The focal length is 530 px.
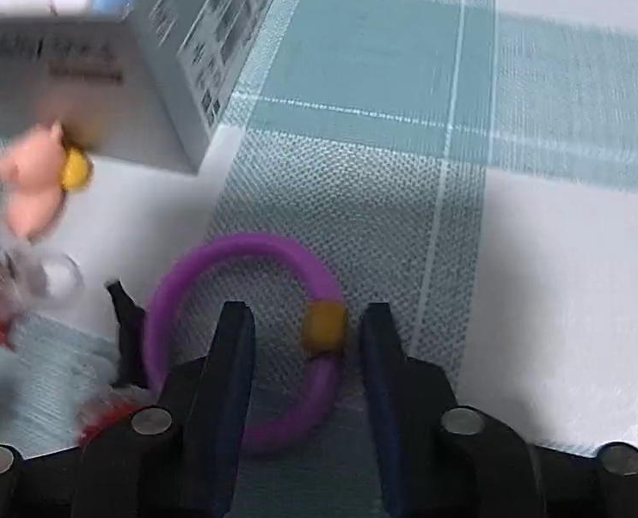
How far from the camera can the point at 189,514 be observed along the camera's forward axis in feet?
0.223

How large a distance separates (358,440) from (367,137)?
0.087 meters

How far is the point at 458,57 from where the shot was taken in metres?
0.167

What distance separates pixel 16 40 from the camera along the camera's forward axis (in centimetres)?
11.2

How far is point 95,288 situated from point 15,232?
0.033 m

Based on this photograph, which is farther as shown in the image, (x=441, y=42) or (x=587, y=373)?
(x=441, y=42)

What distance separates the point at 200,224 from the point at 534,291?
3.70 inches

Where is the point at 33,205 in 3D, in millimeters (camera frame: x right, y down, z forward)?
(-85, -14, 142)

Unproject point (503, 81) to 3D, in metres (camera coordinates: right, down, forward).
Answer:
(0.062, -0.058, 0.162)

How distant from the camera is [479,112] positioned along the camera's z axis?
0.515 feet

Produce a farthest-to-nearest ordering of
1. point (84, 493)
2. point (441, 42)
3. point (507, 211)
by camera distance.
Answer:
1. point (441, 42)
2. point (507, 211)
3. point (84, 493)

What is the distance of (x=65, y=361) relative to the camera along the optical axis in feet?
0.438

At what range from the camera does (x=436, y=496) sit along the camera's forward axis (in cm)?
7.0

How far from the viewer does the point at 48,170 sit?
14.0 cm

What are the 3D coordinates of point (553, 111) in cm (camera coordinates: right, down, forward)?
(7.7, -4.6, 15.5)

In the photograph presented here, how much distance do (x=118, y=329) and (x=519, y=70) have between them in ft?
0.492

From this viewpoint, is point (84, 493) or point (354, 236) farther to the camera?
point (354, 236)

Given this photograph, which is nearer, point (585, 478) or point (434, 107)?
point (585, 478)

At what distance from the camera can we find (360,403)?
0.126 metres

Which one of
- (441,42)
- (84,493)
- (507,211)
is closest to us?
(84,493)

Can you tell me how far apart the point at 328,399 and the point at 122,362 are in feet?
0.177

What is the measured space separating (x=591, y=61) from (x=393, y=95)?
0.251 ft

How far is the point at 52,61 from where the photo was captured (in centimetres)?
11.7
